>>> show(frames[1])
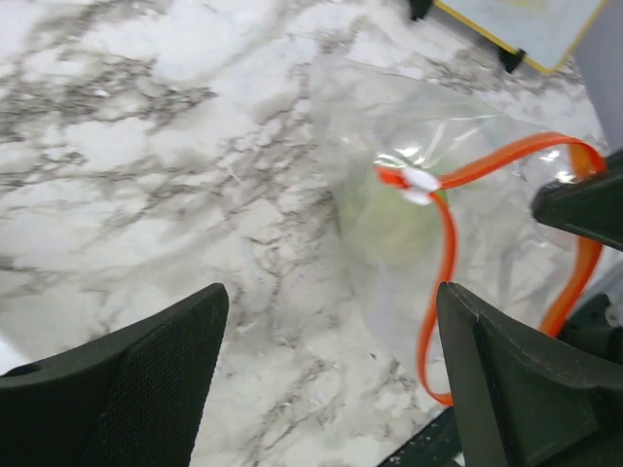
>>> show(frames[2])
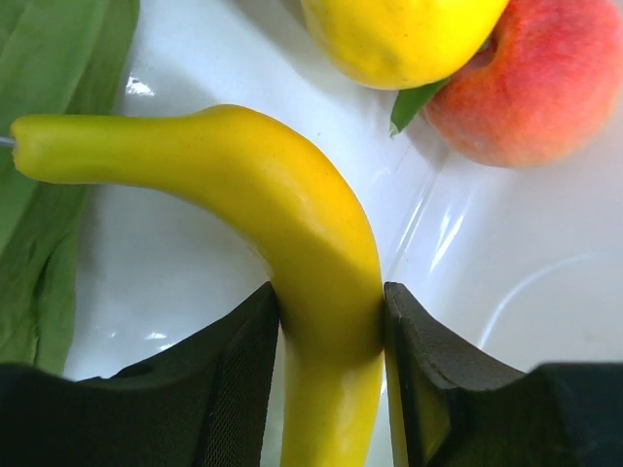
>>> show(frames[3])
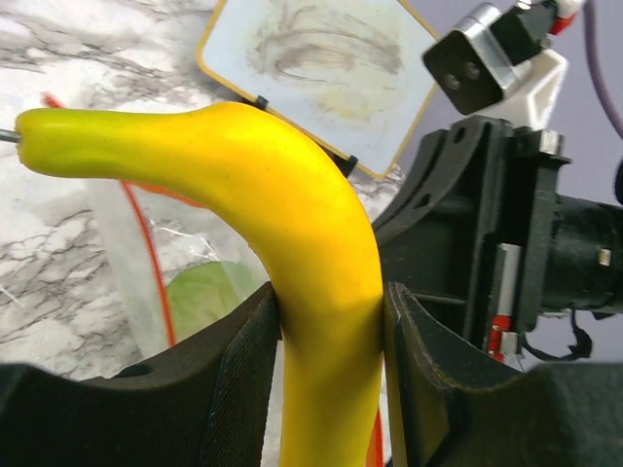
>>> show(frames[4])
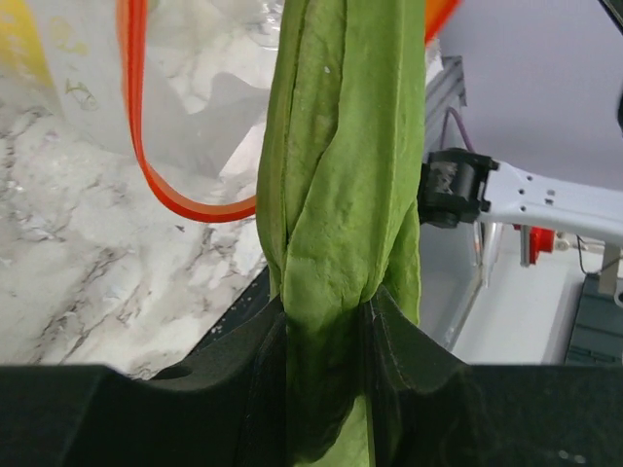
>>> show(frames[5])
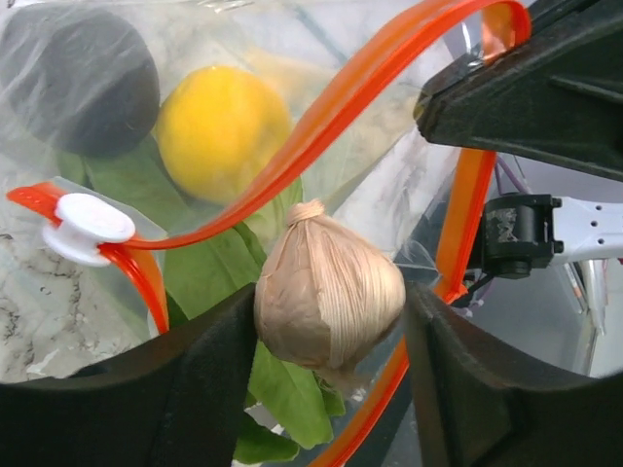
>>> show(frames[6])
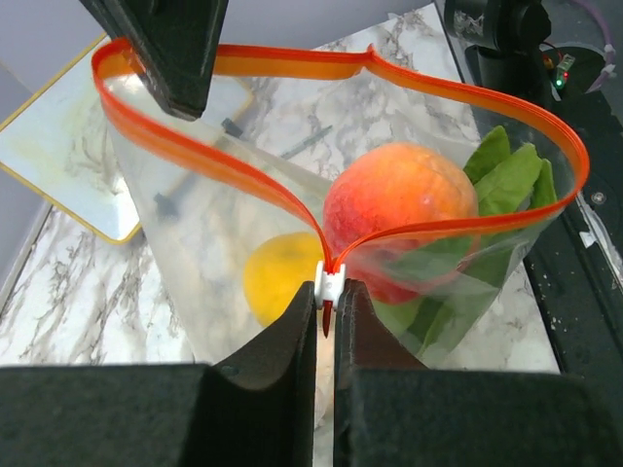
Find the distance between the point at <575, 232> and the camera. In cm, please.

35.0

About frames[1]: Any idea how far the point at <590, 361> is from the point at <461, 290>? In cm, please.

5.5

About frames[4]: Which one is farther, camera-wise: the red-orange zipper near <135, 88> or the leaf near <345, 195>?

red-orange zipper

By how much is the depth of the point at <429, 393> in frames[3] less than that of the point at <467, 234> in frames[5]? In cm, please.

10.2

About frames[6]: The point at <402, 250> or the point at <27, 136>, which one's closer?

point at <402, 250>

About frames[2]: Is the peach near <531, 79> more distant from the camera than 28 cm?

nope

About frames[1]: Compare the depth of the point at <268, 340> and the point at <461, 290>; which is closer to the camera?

point at <461, 290>

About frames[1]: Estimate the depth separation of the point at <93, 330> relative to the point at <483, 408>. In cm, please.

22.9

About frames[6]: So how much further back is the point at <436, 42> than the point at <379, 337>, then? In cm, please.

49.2

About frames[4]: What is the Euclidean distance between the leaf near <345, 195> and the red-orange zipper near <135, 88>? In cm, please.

23.5

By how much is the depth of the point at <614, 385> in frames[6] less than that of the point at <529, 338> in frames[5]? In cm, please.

39.2

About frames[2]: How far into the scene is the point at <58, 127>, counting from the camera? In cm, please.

9.9

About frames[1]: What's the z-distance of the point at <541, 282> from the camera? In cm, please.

51.1

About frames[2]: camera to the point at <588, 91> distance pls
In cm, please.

12.5

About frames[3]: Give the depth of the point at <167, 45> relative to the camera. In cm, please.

48.1

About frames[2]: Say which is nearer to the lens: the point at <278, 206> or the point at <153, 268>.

point at <278, 206>

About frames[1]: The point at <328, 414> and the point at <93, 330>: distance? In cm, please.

20.7

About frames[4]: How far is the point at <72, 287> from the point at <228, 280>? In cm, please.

12.9

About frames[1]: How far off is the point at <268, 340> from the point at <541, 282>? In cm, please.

36.0

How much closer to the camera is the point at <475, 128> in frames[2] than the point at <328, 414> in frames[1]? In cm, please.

23.9

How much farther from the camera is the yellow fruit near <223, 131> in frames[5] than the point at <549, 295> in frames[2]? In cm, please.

4.8

